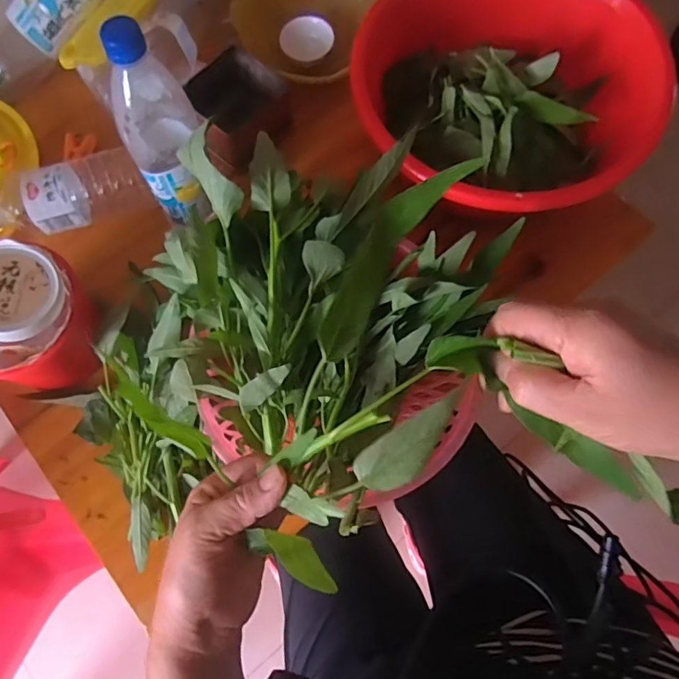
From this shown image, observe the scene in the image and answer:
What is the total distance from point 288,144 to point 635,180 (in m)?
1.525

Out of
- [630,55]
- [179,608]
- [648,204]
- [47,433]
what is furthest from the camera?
[648,204]

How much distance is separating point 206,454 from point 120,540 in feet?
0.877

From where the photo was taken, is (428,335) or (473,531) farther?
(473,531)

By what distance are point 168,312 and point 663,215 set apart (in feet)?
6.036

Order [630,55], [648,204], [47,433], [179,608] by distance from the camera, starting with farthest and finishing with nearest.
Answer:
[648,204] → [630,55] → [47,433] → [179,608]

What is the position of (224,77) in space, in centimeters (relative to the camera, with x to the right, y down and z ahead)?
(-14.0, -31.3, 63.2)

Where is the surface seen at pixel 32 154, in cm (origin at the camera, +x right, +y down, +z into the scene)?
(-35.8, -21.5, 58.8)

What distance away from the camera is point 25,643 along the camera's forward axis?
1.867 feet

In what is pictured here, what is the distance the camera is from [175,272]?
1.541ft

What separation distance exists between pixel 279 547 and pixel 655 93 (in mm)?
555

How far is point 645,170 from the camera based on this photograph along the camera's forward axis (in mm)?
1741

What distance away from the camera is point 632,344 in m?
0.242

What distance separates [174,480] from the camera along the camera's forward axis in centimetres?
46.6

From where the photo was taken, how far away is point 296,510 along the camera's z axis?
285 mm

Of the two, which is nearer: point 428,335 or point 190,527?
point 190,527

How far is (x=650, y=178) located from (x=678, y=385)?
1.810m

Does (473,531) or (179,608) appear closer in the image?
(179,608)

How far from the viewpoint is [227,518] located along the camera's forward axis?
29.4cm

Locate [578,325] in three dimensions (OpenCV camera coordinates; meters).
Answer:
(0.111, -0.005, 0.252)

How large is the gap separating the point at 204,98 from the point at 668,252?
67.83 inches

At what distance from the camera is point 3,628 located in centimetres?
55.9

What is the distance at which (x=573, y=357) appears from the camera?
255mm
